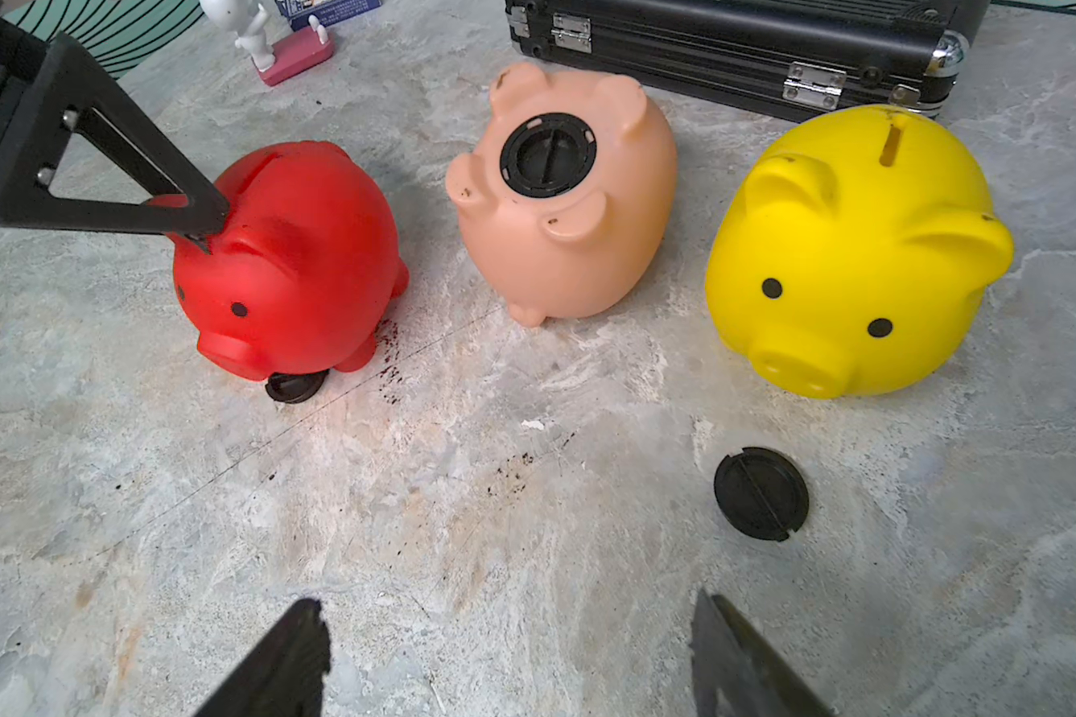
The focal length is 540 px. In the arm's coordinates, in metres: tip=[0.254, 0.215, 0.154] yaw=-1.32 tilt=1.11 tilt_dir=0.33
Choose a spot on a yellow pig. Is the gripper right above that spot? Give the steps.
Yellow pig: at (864, 247)
Going straight down, the gripper lands at: (558, 694)
Offset right in the image: about 0.120 m
Offset up in the image: about 0.116 m
Image right, in the arm's axes = (cos(yaw), sin(yaw)) = (cos(-1.32), sin(-1.32)) = (0.248, -0.969)
Image up, in the arm's axes = (-sin(yaw), cos(yaw)) = (0.969, 0.248)
Move = offset right * image right + offset up * image up = 0.120 * (0.248, -0.969) + 0.116 * (0.969, 0.248) = (0.142, -0.088) m
New position = tip + move = (0.254, 0.215) + (0.142, -0.088) = (0.396, 0.127) m
Length of the move = sqrt(0.142^2 + (-0.088)^2) = 0.167 m
Lined up (within 0.02 m)? 0.167 >= 0.02, so no
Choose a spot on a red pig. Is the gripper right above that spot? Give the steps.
Red pig: at (290, 290)
Going straight down, the gripper lands at: (558, 694)
Offset right in the image: about -0.111 m
Offset up in the image: about 0.144 m
Image right, in the arm's axes = (cos(yaw), sin(yaw)) = (cos(-1.32), sin(-1.32)) = (0.248, -0.969)
Image up, in the arm's axes = (-sin(yaw), cos(yaw)) = (0.969, 0.248)
Move = offset right * image right + offset up * image up = -0.111 * (0.248, -0.969) + 0.144 * (0.969, 0.248) = (0.112, 0.143) m
New position = tip + move = (0.254, 0.215) + (0.112, 0.143) = (0.366, 0.358) m
Length of the move = sqrt(0.112^2 + 0.143^2) = 0.182 m
Lined up (within 0.02 m)? 0.182 >= 0.02, so no
